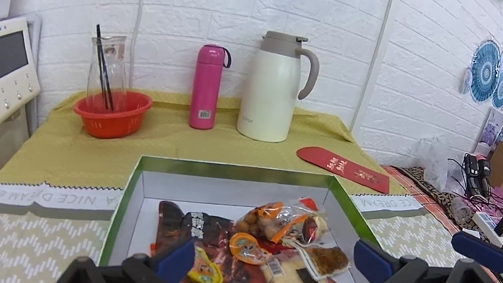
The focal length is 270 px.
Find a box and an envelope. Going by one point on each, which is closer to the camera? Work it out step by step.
Box: pixel (129, 186), depth ≈ 25.7 cm
Envelope: pixel (343, 169), depth ≈ 58.1 cm
Depths: 25.7 < 58.1
Closer: box
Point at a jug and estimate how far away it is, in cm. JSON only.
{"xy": [271, 91], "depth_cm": 57.2}
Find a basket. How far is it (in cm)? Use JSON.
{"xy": [113, 115], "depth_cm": 41.7}
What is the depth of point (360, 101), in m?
0.782
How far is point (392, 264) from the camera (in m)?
0.102
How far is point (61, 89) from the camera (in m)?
0.484
